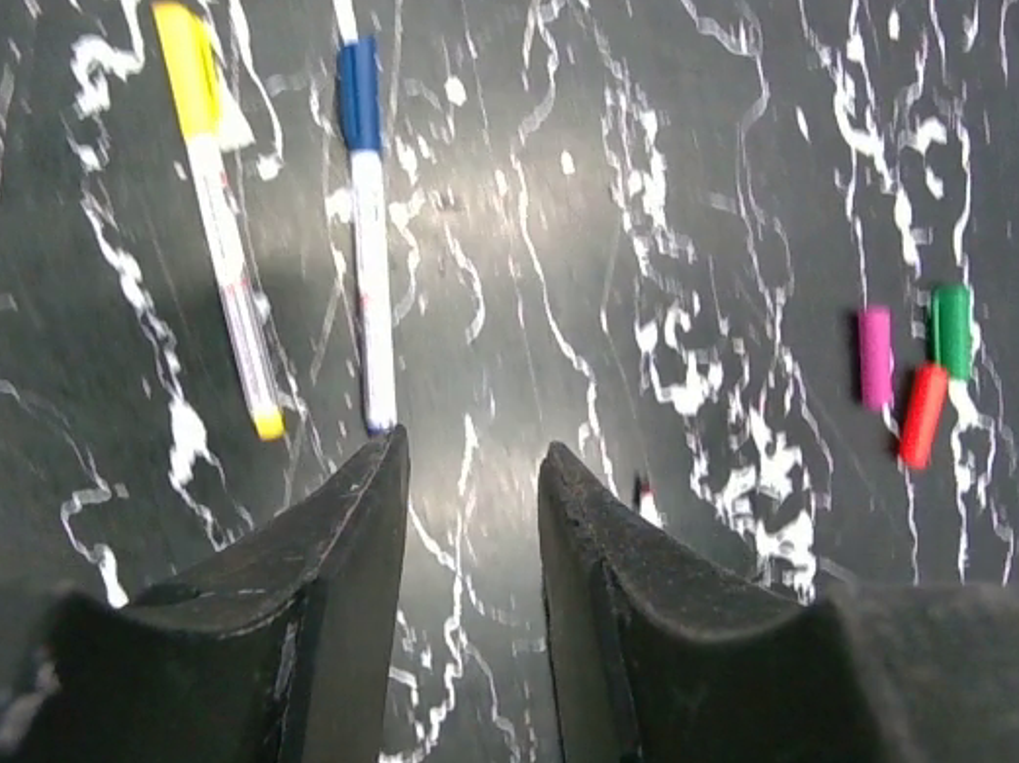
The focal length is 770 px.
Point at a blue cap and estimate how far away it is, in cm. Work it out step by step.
Location: (360, 79)
Opposite edges: (356, 42), (361, 149)
Apparent size = √((361 - 356)² + (149 - 42)²) = 107 px
True size ≈ 3.5 cm
Distance = focal length · true size / apparent size = 770 · 3.5 / 107 = 25.2 cm
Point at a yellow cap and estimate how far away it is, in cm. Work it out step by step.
Location: (186, 40)
Opposite edges: (176, 2), (205, 131)
Apparent size = √((205 - 176)² + (131 - 2)²) = 132 px
True size ≈ 4.3 cm
Distance = focal length · true size / apparent size = 770 · 4.3 / 132 = 25.1 cm
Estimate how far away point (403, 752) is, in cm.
29.3
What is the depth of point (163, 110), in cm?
25.3
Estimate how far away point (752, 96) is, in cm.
30.2
